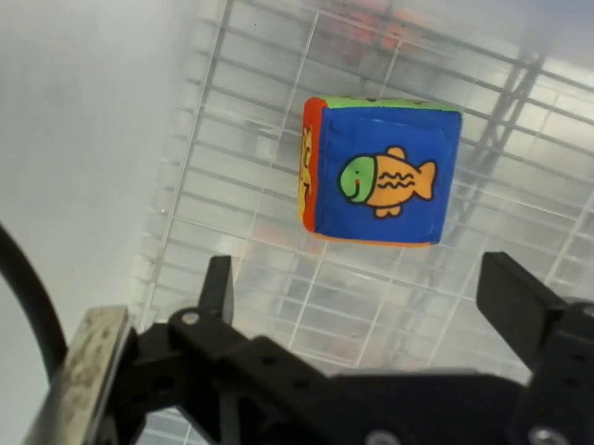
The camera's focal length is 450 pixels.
Can you tell how far the cube @ 385,175 is from the camera in mm?
266 millimeters.
Which one is more in the foreground, pixel 210,297 or pixel 158,159?
Going with pixel 210,297.
Need the closer of pixel 141,118 and pixel 124,381 to the camera.
That's pixel 124,381.
Pixel 236,279: how much farther than pixel 111,65 in mm?
57 millimeters behind.
What's the depth to pixel 38,224 in mm?
It's about 336 millimeters away.
Please give distance of pixel 141,118 from the cube @ 385,175. Report lengths in mm.
About 176 millimeters, straight-line.
